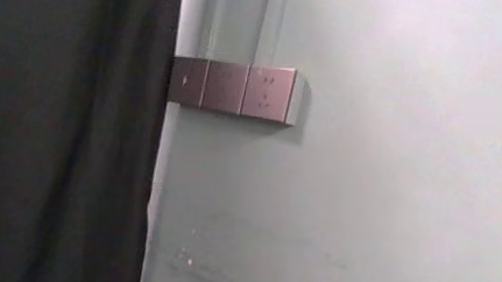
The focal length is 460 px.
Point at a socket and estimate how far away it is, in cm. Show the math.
Location: (227, 77)
Endpoints: (220, 111), (230, 63)
Size in the image = √((230 - 220)² + (111 - 63)²) = 49 px
Real size ≈ 8.4 cm
Depth = focal length × real size / size in the image = 460 × 8.4 / 49 = 78.9 cm
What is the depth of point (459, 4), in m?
0.631
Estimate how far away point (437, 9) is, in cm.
64.7
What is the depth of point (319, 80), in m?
0.746
